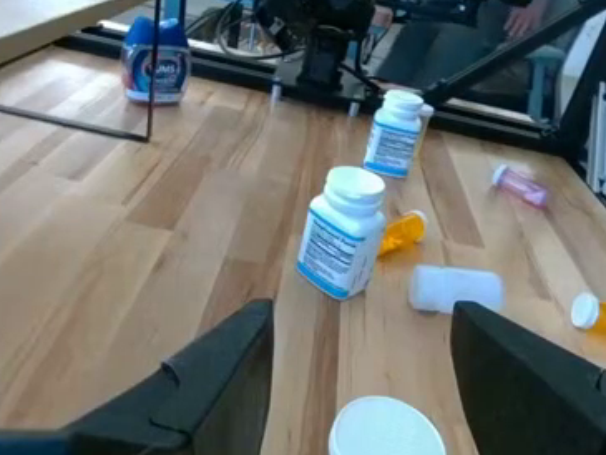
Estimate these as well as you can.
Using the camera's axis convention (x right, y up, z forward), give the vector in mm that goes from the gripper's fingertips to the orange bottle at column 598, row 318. 199, -45, 297
